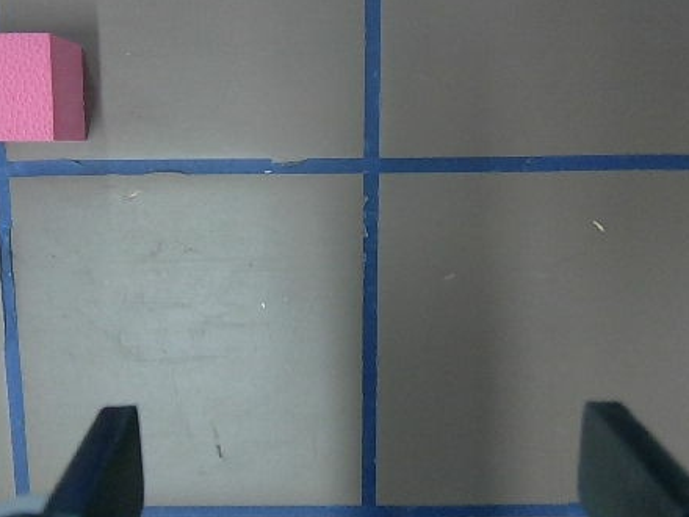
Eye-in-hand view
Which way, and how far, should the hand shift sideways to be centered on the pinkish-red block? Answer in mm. Left by 180 millimetres
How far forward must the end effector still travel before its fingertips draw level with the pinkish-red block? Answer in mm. Roughly 265 millimetres
